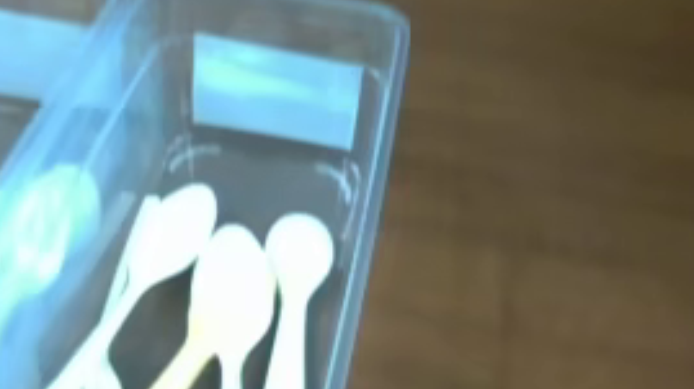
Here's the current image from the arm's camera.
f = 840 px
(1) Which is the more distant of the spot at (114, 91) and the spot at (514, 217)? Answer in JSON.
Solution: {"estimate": "spot at (514, 217)"}
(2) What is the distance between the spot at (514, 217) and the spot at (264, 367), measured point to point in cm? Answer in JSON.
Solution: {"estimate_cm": 16.5}
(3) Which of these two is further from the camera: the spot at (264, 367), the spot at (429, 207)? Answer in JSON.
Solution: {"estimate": "spot at (429, 207)"}
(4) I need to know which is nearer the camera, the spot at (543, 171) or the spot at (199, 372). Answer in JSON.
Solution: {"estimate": "spot at (199, 372)"}
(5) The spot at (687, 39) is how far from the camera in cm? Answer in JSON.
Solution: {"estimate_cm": 58.4}
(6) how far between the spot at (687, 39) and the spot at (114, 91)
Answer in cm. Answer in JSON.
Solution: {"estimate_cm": 40.0}
